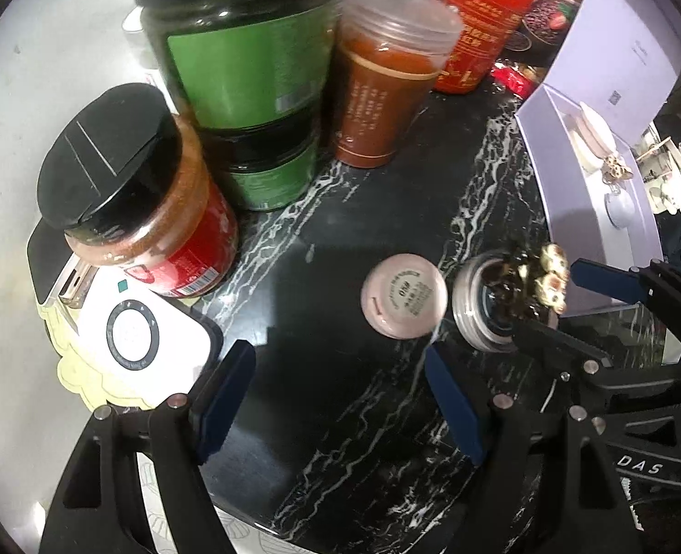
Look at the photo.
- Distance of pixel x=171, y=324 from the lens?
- Roughly 5.2 inches
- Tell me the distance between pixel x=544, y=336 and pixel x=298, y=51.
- Roughly 6.3 inches
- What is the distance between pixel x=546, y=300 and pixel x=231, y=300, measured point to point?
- Roughly 7.0 inches
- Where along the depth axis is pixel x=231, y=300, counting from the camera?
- Roughly 6.3 inches
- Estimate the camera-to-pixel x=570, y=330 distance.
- Roughly 7.8 inches
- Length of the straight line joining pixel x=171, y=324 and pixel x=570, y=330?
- Roughly 12.4 inches
